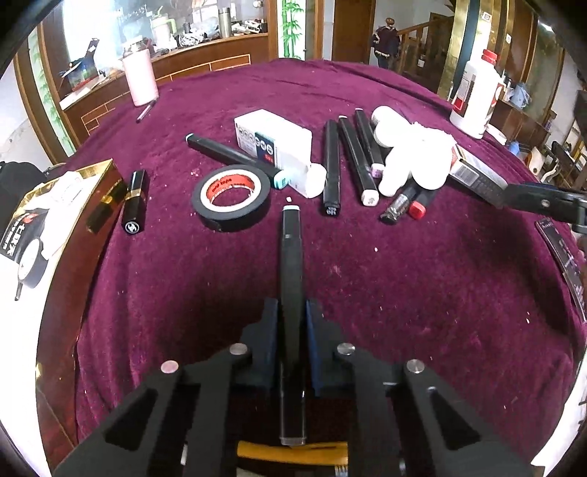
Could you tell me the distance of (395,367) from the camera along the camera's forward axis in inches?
2.72

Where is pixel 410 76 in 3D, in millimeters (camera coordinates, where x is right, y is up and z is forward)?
(1695, 2431, 2210)

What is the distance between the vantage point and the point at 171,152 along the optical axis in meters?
0.226

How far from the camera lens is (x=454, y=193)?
18.9cm

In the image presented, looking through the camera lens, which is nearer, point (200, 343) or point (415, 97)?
point (200, 343)

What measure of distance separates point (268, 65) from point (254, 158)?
49.9 centimetres

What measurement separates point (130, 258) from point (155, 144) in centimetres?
18.6

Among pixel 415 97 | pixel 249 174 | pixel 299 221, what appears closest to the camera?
pixel 299 221

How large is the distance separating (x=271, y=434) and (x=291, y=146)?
0.196 meters

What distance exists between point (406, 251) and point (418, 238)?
1.9 cm

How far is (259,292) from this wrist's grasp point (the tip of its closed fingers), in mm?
21

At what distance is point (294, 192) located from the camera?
0.597ft

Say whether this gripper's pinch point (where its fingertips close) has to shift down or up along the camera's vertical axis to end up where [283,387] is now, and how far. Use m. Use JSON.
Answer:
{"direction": "down", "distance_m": 0.033}

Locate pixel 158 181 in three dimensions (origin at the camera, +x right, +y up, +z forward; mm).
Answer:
(-138, 68, 196)

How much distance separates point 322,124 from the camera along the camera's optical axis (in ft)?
0.828

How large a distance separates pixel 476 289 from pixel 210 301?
194mm

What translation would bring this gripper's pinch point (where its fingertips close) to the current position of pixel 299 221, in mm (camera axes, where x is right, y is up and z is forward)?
(5, 52, 18)

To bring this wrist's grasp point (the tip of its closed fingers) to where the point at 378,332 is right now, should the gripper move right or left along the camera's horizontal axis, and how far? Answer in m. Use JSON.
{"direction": "right", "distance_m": 0.051}

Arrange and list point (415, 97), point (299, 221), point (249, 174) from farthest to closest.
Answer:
point (415, 97)
point (249, 174)
point (299, 221)

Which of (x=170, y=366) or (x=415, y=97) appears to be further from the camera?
(x=415, y=97)

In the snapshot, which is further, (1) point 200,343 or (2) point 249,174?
(2) point 249,174

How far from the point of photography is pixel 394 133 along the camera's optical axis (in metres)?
0.183

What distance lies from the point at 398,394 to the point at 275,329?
0.193 ft

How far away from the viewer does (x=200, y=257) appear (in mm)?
147

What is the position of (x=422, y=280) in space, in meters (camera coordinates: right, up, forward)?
(0.090, -0.024, 0.137)

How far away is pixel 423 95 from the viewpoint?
37.3 cm

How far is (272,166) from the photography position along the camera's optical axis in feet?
0.598
